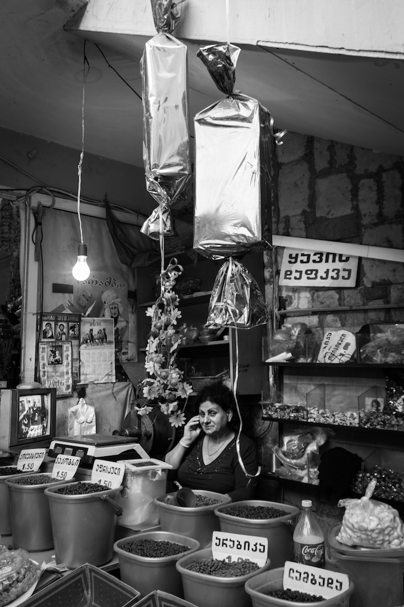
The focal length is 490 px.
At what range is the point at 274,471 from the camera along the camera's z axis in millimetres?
3244

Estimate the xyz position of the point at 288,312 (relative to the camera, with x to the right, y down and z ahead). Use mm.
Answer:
(613, 63, 3455)

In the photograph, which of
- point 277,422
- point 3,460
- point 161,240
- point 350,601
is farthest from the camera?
point 277,422

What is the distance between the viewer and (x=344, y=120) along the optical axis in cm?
243

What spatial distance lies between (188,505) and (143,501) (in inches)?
11.8

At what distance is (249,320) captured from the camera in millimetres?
1523

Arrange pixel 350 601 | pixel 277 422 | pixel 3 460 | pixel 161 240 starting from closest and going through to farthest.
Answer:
pixel 350 601 → pixel 161 240 → pixel 3 460 → pixel 277 422

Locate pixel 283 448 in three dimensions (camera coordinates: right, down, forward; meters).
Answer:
(0.54, 0.96, 3.23)

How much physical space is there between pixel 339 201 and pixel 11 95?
230 cm

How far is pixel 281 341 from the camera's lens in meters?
3.23

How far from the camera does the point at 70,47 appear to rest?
260cm

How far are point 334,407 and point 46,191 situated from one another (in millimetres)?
2712

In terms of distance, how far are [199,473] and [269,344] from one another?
0.96 metres

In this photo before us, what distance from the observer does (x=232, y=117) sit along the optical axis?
1.50m

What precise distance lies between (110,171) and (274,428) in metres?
2.64

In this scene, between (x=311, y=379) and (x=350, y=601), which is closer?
(x=350, y=601)

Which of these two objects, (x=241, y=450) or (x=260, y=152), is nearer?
(x=260, y=152)

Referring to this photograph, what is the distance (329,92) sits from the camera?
6.42 ft

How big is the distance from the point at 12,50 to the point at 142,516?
2.45 m

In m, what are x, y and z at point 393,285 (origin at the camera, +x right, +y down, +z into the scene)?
(1.18, -0.11, 3.01)

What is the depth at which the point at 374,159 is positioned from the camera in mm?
3152

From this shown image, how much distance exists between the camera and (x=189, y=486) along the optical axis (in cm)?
303

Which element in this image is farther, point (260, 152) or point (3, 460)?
point (3, 460)
